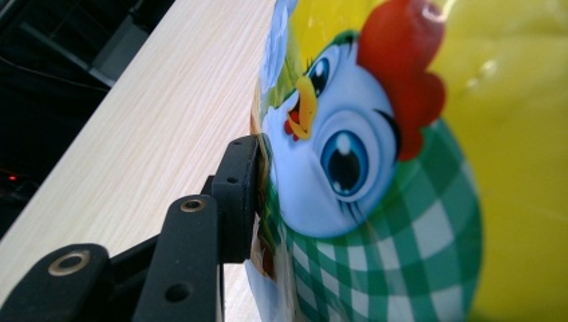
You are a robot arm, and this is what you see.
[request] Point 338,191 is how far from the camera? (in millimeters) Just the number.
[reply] 64
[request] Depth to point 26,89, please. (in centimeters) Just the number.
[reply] 138.9
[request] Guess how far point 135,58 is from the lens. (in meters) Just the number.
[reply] 0.453
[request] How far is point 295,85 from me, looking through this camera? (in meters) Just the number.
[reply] 0.077
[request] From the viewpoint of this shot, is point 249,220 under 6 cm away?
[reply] No.
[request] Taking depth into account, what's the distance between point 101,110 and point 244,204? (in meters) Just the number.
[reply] 0.444
